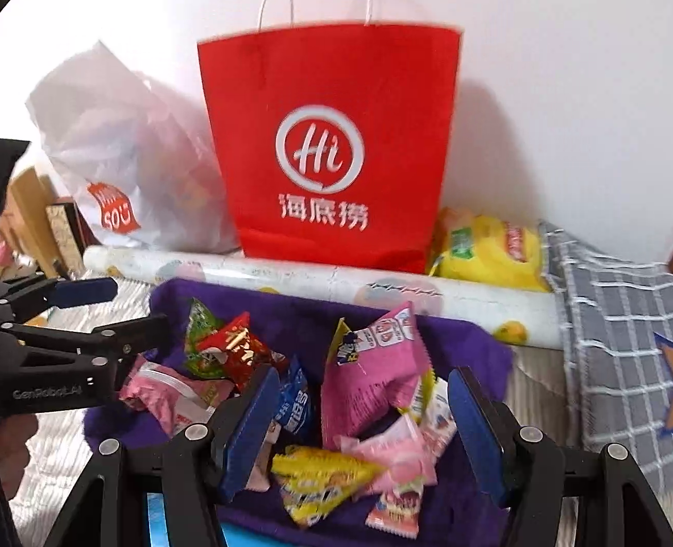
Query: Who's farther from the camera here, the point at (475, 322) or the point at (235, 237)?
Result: The point at (235, 237).
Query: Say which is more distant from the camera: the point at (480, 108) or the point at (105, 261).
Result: The point at (105, 261).
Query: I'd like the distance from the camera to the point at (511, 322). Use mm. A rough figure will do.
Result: Roughly 270 mm.
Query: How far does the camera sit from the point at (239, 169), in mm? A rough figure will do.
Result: Roughly 304 mm.
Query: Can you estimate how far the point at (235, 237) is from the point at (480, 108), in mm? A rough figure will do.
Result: Roughly 346 mm.
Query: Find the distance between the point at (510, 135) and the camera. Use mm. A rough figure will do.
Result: Roughly 315 mm.
